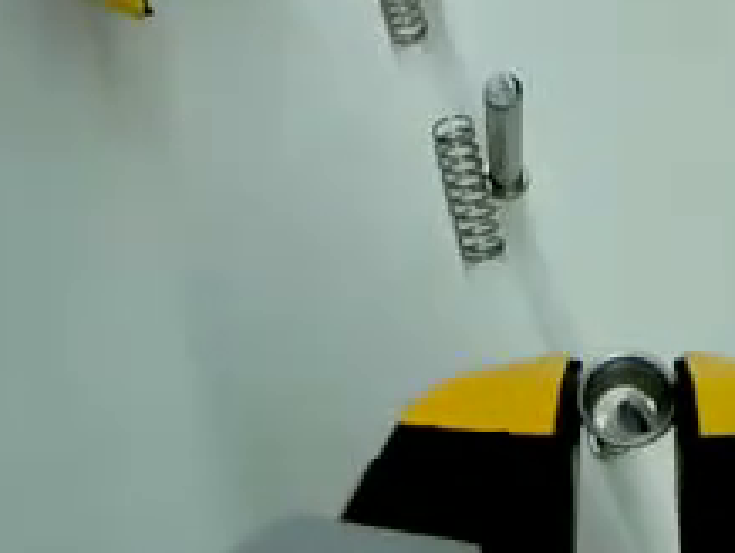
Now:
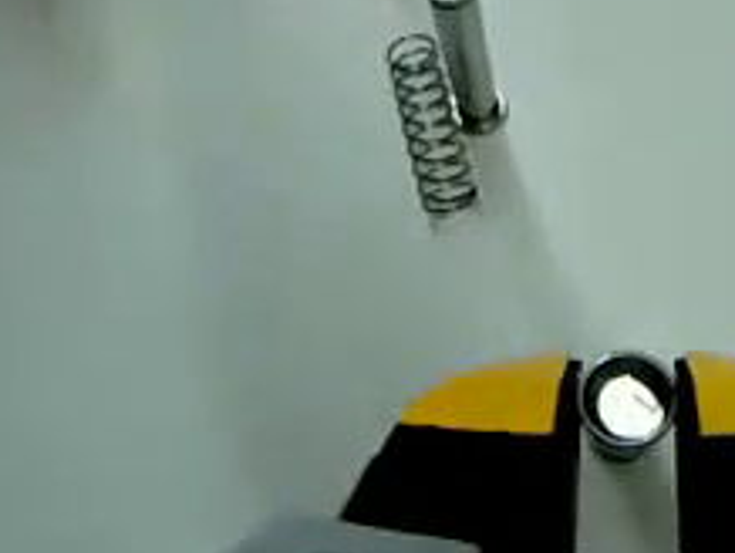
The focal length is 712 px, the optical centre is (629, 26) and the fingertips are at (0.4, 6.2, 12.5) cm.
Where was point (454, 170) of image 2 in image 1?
[486, 226]
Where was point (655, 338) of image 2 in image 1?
[651, 344]
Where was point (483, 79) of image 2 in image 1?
[515, 157]
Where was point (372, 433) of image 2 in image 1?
[376, 435]
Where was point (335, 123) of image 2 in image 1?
[379, 181]
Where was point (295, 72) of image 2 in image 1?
[348, 133]
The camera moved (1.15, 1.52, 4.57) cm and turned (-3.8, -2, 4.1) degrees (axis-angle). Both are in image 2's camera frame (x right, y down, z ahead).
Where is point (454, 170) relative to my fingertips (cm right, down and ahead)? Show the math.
Same point in image 1: (486, 226)
Lens distortion: small
Corrected for the turn = (486, 226) rotated by (3.8, 2, -4.1) degrees = (526, 183)
Disparity in x = 526 − 454 = 72 px
Pixels from centre = 526 − 629 = -103 px
Depth = (focal length × move right − pixels from centre × move ahead) / disparity = (712 × 1.15 − (-103) × 4.57) / 72 = (818.8 − (-470.71)) / 72 = 1289.51 / 72 = 17.9 cm
Right of the camera = (x − centre x) × depth / focal length = (454 − 629) × 17.9 / 712 = -4.4 cm
Down from the camera = (y − centre y) × depth / focal length = (170 − 26) × 17.9 / 712 = 3.6 cm
Offset = (right, down, depth) − fingertips = (-4.4, 3.6, 17.9) − (0.4, 6.2, 12.5) = (-4.8, -2.6, 5.4) cm
Between the fingers? no
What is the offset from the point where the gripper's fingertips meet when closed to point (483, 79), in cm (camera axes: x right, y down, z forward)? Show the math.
Same point in image 1: (515, 157)
Lens distortion: small
Corrected for the turn = (515, 157) rotated by (3.8, 2, -4.1) degrees = (549, 115)
Disparity in x = 549 − 483 = 66 px
Pixels from centre = 549 − 629 = -80 px
Depth = (focal length × move right − pixels from centre × move ahead) / disparity = (712 × 1.15 − (-80) × 4.57) / 66 = (818.8 − (-365.6)) / 66 = 1184.4 / 66 = 17.9 cm
Right of the camera = (x − centre x) × depth / focal length = (483 − 629) × 17.9 / 712 = -3.7 cm
Down from the camera = (y − centre y) × depth / focal length = (79 − 26) × 17.9 / 712 = 1.3 cm
Offset = (right, down, depth) − fingertips = (-3.7, 1.3, 17.9) − (0.4, 6.2, 12.5) = (-4.1, -4.9, 5.4) cm
Between the fingers? no
